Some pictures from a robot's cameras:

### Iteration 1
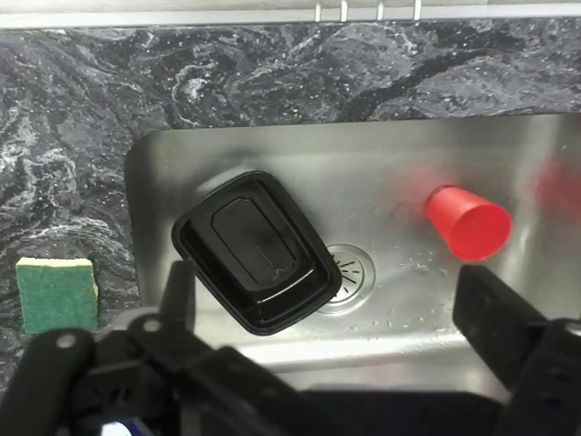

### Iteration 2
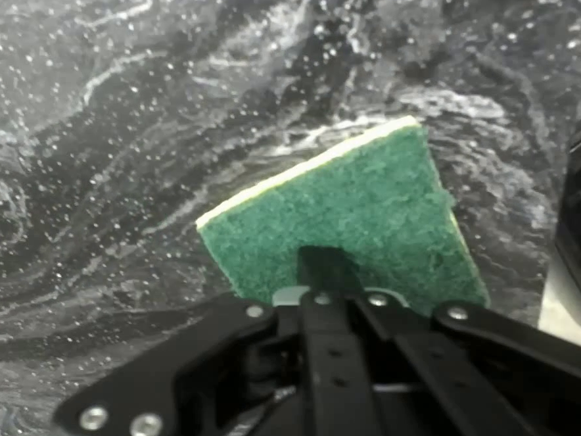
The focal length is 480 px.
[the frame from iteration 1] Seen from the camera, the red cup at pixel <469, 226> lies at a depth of 23 inches.
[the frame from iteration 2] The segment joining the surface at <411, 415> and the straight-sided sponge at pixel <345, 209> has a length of 3 inches.
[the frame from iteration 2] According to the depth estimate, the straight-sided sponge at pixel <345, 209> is 6 inches from the camera.
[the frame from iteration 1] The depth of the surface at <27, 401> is 3 inches.
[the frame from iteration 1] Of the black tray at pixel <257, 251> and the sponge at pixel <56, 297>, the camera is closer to the sponge.
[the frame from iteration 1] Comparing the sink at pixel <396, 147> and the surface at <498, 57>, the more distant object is the sink at pixel <396, 147>.
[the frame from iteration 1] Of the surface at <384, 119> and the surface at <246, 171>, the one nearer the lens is the surface at <384, 119>.
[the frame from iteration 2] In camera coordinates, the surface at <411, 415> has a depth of 4 inches.
